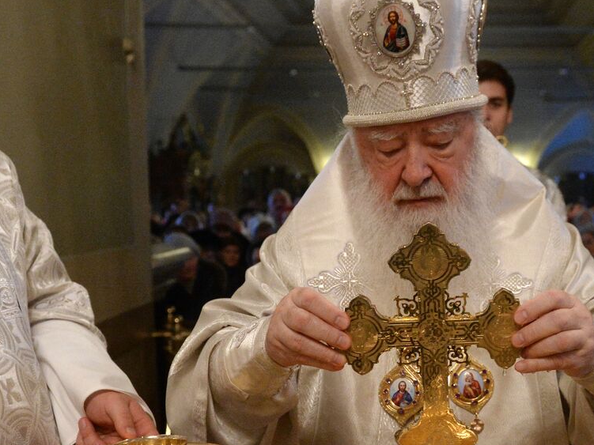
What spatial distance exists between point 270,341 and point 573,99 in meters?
3.71

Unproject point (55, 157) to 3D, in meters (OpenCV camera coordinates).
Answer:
(-0.98, -0.26, 3.69)

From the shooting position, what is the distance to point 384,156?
1.75m

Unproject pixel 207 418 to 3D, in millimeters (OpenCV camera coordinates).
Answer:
(-173, 382, 1734)

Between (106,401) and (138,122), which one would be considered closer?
(106,401)

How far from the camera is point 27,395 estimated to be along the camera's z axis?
5.07ft

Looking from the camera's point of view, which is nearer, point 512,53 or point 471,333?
point 471,333

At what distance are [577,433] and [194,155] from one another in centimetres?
328

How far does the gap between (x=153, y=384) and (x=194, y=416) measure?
287cm

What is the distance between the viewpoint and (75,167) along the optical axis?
155 inches

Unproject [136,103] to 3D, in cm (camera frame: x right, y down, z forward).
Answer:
(-83, -61, 467)

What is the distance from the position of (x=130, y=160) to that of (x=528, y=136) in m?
2.08

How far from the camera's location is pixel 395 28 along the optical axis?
1.78 m

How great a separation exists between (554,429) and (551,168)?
3144mm

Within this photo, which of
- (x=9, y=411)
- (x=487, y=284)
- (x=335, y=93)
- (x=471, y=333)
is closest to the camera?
(x=471, y=333)

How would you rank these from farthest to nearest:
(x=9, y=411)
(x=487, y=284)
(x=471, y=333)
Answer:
(x=487, y=284) > (x=9, y=411) > (x=471, y=333)

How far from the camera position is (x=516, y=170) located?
1904 mm

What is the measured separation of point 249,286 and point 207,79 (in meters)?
2.95

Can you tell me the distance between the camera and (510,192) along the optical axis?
74.7 inches

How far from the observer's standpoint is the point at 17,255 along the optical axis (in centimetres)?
168

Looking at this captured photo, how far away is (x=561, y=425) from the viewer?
1.70 meters

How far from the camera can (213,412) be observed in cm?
173

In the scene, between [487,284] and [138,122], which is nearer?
[487,284]
